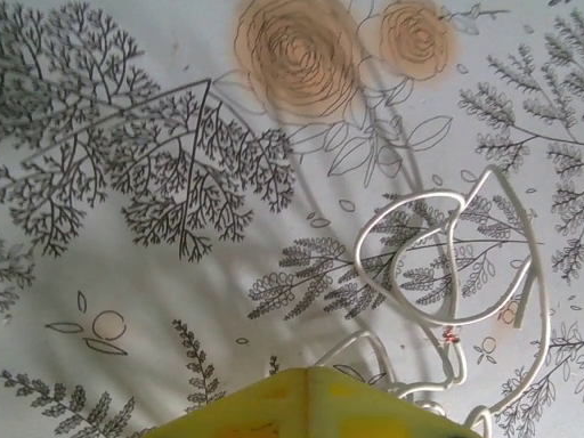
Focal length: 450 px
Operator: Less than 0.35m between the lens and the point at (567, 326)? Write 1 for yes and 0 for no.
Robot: 1
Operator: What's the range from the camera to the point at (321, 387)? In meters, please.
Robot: 0.080m
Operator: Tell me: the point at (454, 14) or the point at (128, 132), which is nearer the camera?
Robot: the point at (128, 132)
